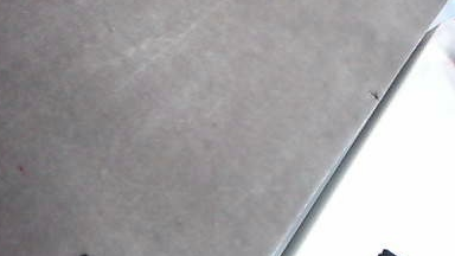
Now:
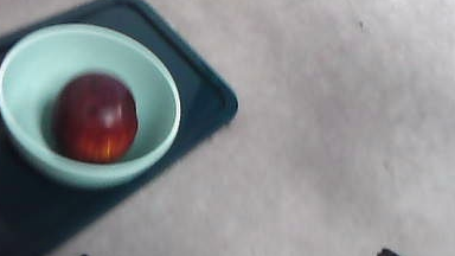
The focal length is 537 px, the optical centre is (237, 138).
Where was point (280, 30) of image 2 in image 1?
out of view
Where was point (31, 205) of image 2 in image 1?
out of view
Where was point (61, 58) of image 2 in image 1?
out of view
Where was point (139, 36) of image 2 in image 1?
out of view
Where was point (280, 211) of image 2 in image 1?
out of view
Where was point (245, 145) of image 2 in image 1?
out of view
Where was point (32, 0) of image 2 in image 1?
out of view
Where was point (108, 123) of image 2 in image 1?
out of view
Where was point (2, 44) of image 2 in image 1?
out of view
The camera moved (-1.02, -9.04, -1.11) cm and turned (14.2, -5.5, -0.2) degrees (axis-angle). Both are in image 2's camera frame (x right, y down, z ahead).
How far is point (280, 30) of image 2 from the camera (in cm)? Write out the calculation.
Same point in image 1: out of view, so can't triangulate
Depth ≈ 57.9 cm
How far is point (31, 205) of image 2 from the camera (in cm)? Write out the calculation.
Same point in image 1: out of view, so can't triangulate
Depth ≈ 36.7 cm
